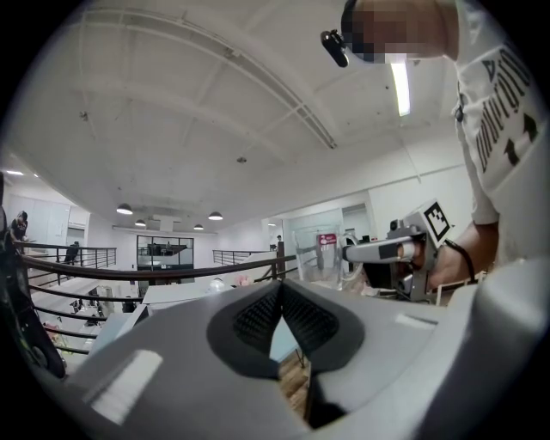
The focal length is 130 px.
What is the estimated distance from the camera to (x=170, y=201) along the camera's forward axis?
5023 mm

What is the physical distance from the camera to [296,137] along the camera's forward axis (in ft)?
9.185

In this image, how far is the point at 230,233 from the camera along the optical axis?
604.0 centimetres

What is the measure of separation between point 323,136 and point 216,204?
5412 millimetres

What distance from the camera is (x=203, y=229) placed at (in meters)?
6.729

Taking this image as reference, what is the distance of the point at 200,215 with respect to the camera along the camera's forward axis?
683.8cm

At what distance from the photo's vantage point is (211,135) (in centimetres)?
249.9

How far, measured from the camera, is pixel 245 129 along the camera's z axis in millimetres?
2428

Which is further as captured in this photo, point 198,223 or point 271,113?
point 198,223

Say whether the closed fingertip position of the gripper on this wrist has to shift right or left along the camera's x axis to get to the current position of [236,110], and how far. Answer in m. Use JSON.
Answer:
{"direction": "left", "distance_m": 0.757}

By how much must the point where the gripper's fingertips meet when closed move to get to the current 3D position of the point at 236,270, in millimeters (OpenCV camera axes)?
(-418, 501, 1146)

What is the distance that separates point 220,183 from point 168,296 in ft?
15.450

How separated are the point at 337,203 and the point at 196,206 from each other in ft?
21.054

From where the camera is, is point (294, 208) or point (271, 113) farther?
point (294, 208)

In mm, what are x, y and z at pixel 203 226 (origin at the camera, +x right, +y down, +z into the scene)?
(-4175, 535, 6808)

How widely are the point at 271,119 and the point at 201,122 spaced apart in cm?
147.9

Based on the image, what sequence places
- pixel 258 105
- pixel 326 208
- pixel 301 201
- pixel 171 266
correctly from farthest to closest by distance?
pixel 171 266
pixel 326 208
pixel 301 201
pixel 258 105

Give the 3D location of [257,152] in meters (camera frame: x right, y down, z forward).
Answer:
(-0.507, -1.750, 3.255)

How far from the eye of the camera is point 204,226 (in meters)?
6.997

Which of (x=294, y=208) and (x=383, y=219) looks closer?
(x=383, y=219)

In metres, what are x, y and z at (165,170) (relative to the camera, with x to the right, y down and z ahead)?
(-3.546, -1.495, 3.252)

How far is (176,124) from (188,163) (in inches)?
55.45

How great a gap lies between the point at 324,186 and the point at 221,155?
2.844 m

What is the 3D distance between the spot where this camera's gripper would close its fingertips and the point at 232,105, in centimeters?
286.2

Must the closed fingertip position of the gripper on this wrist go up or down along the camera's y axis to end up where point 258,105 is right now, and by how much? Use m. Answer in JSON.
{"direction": "up", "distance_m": 2.107}

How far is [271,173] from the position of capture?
4.141 m

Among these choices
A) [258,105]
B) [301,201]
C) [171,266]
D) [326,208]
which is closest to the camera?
[258,105]
